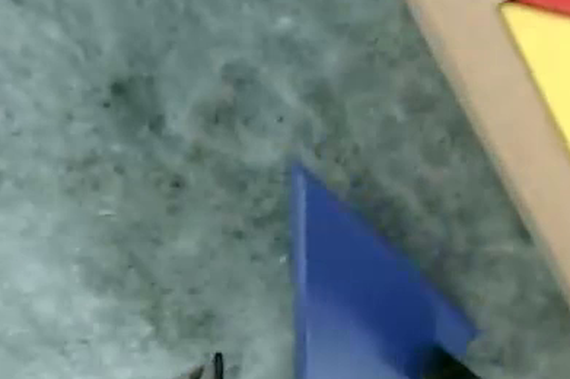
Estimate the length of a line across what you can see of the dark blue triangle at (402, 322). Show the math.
Physical size: about 3.3 cm
Edge pixels: (295, 325), (469, 321)
Size in pixels = sqrt((469 - 295)^2 + (325 - 321)^2) = 174 px
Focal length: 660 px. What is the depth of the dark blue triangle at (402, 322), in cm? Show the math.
Depth = focal length * physical size / size in pixels = 660 * 3.3 / 174 = 12.5 cm
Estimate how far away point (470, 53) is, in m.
0.105
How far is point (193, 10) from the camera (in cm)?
11.0
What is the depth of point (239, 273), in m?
0.124
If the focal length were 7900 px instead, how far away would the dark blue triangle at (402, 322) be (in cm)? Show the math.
Depth = focal length * physical size / size in pixels = 7900 * 3.3 / 174 = 149.8 cm
